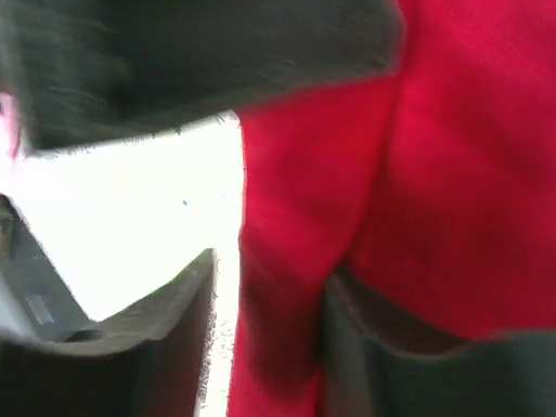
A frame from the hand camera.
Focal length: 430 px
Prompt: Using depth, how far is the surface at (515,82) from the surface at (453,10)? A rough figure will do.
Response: It comes to 1in.

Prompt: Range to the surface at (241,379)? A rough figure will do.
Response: Roughly 6in.

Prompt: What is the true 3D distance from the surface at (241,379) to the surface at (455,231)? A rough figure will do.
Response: It's about 3in.

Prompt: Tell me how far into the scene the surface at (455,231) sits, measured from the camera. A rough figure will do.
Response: About 5in.

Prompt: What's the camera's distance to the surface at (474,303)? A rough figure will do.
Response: Roughly 5in from the viewpoint.

